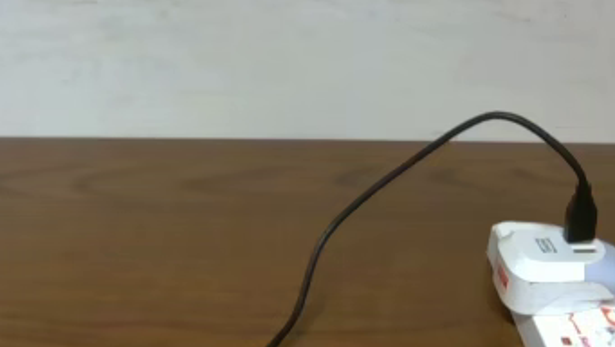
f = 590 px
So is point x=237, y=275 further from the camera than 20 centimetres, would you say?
yes
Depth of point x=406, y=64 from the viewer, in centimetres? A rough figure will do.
approx. 58 centimetres
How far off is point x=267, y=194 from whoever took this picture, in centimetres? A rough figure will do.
approx. 52 centimetres
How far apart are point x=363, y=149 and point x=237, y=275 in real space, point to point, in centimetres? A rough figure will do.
approx. 24 centimetres
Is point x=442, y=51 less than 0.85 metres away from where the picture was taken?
yes
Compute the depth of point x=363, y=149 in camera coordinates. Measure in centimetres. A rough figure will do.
approx. 60 centimetres
